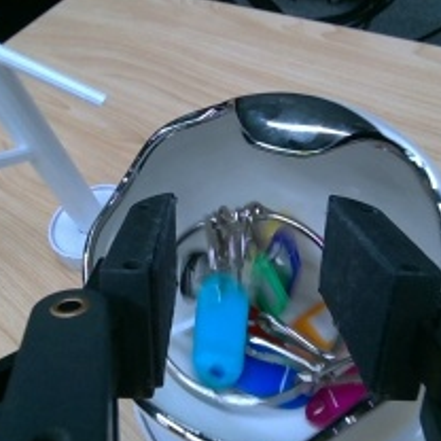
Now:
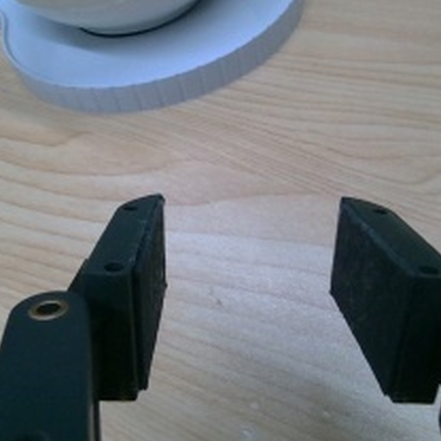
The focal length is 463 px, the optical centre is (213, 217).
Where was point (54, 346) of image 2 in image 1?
on the gripper
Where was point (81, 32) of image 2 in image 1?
hidden
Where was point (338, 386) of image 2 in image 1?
out of view
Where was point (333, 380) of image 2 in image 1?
out of view
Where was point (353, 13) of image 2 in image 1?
out of view
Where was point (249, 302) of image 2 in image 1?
out of view
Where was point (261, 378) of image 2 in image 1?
out of view
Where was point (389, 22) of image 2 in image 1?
out of view
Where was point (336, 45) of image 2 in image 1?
out of view
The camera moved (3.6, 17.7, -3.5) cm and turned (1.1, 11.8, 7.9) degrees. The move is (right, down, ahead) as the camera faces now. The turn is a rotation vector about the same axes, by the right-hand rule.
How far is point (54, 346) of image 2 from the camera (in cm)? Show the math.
Same point in image 1: it moves with the camera, so can't triangulate
Depth by eye ≈ 6.2 cm
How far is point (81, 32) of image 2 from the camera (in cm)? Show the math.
Same point in image 1: hidden, so can't triangulate
Depth by eye ≈ 23.9 cm
